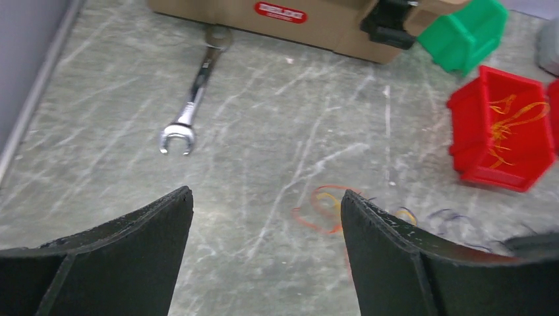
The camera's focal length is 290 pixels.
**Question:** How far are the red bin at (x=501, y=151) and the wrench at (x=179, y=130) from each other in mm?
**Answer:** 535 mm

**Question:** The red bin at (x=501, y=151) — real length in mm?
**Answer:** 189 mm

**Question:** What distance is the wrench from the camera at in mm?
**Answer:** 395 mm

**Question:** I'd like the distance from the camera to the red bin at (x=501, y=151). Measure in mm.
**Answer:** 489 mm

